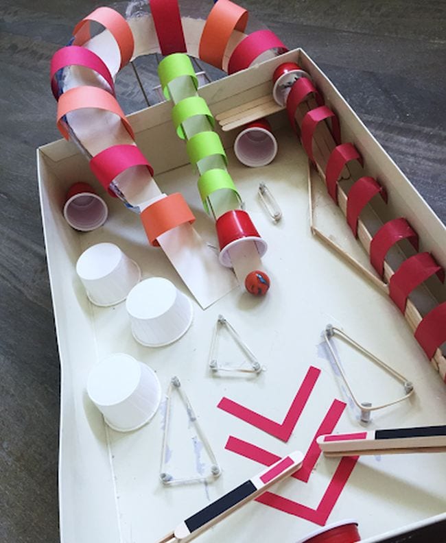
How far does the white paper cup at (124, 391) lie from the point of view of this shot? 33.4 in
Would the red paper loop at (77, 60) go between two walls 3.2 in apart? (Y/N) Y
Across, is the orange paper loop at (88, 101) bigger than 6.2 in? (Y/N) N
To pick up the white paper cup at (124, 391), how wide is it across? 2.5 in
